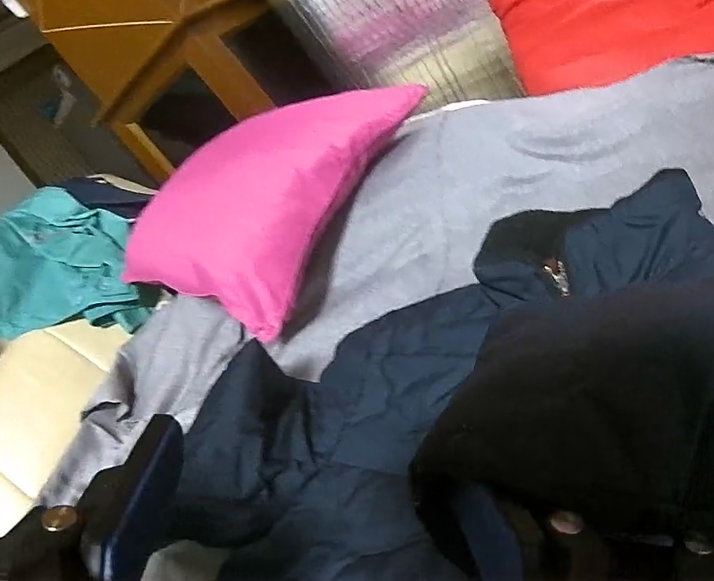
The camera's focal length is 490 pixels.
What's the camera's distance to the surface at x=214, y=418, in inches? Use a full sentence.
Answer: From the lens, the surface at x=214, y=418 is about 14 in away.
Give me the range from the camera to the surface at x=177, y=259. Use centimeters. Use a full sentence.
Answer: The depth of the surface at x=177, y=259 is 59 cm.
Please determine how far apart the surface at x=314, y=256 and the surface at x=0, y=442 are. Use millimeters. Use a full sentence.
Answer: As the crow flies, the surface at x=314, y=256 to the surface at x=0, y=442 is 584 mm.
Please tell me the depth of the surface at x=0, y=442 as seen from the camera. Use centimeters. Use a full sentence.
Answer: From where the picture was taken, the surface at x=0, y=442 is about 59 cm away.
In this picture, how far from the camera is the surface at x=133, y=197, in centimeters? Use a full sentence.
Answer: The surface at x=133, y=197 appears at a camera distance of 96 cm.
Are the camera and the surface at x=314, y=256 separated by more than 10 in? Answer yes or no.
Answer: yes
